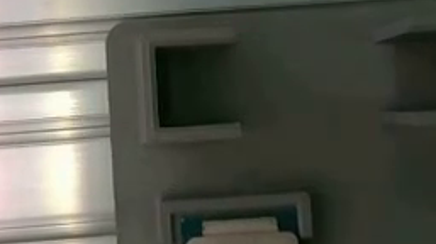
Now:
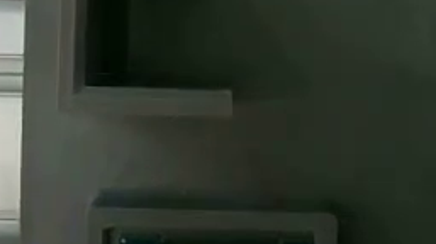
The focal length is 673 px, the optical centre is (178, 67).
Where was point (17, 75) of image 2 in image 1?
[104, 126]
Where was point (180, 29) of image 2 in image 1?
[203, 89]
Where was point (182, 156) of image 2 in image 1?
[211, 167]
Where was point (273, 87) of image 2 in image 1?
[263, 119]
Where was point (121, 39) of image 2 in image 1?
[167, 99]
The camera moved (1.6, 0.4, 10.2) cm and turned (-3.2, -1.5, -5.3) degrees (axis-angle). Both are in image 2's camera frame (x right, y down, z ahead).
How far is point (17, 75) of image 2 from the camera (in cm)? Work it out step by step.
Match in image 1: (104, 126)
Lens distortion: small
Without the rotation = (104, 126) rotated by (3.2, 1.5, 5.3) degrees = (119, 82)
Shift in x = 119 - 17 = 102 px
Pixels from centre = 119 - 178 = -59 px
Depth = (focal length × move right - pixels from centre × move ahead) / shift = (673 × 1.6 - (-59) × 10.2) / 102 = (1076.8 - (-601.8)) / 102 = 1678.6 / 102 = 16.5 cm
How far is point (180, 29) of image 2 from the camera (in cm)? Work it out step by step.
Match in image 1: (203, 89)
Lens distortion: small
Without the rotation = (203, 89) rotated by (3.2, 1.5, 5.3) degrees = (220, 54)
Shift in x = 220 - 180 = 40 px
Pixels from centre = 220 - 178 = 42 px
Depth = (focal length × move right - pixels from centre × move ahead) / shift = (673 × 1.6 - 42 × 10.2) / 40 = (1076.8 - 428.4) / 40 = 648.4 / 40 = 16.2 cm
